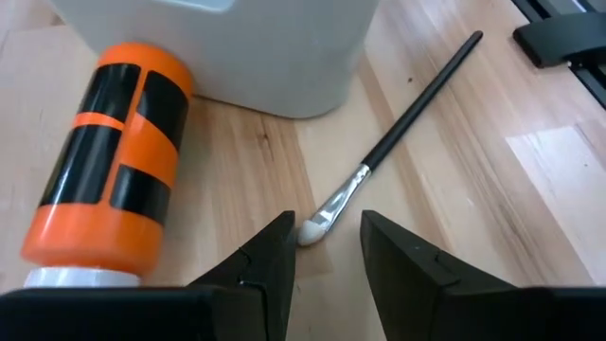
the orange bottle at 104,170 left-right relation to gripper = left
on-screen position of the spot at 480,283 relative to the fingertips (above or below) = below
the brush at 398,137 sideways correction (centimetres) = right: 3
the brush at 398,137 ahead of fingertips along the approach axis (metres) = 0.03
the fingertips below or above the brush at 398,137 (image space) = below
